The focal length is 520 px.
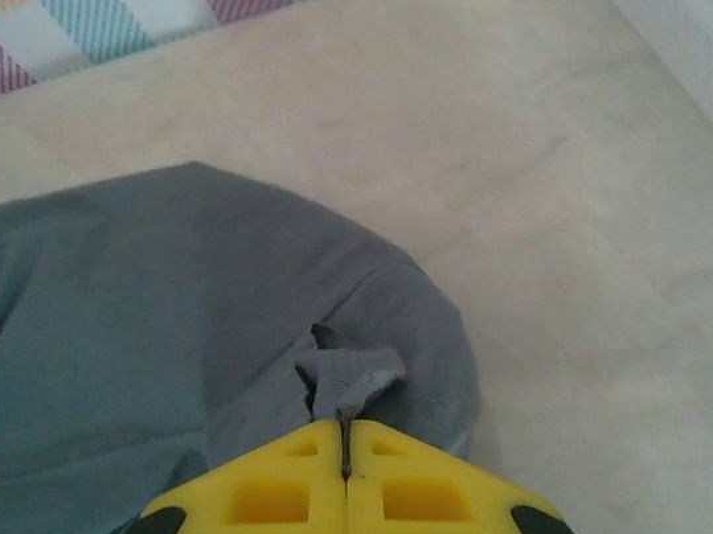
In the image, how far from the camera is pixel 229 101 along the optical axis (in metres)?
0.482

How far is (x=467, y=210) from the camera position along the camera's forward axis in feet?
1.156

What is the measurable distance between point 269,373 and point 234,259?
0.087 meters

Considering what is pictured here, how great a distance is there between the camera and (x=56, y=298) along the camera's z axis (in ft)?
1.214

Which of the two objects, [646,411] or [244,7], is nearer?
[646,411]

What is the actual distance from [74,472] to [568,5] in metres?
0.494

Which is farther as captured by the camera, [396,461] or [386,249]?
[386,249]

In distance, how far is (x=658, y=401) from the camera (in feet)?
0.882

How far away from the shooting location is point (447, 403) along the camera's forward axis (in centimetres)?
26.6

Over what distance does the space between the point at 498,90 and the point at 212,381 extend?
0.964 ft

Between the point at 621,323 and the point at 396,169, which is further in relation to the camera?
the point at 396,169

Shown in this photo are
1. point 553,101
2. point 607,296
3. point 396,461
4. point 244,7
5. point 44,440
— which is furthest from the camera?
point 244,7

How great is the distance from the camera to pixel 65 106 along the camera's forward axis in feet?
1.846

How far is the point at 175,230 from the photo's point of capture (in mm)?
380

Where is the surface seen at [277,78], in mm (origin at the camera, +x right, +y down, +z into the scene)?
(-74, -175, 476)

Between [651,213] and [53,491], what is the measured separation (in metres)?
0.407

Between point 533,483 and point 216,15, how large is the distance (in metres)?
0.543

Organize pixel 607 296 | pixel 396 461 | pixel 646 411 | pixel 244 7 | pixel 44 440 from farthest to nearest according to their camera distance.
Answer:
pixel 244 7 > pixel 44 440 > pixel 607 296 > pixel 646 411 > pixel 396 461

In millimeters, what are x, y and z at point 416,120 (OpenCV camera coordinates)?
(46, -114, 403)

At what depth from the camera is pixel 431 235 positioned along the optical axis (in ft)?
1.152

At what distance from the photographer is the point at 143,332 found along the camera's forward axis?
13.71 inches

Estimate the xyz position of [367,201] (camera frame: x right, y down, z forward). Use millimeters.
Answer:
(7, -48, 380)

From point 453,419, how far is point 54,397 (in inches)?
10.45
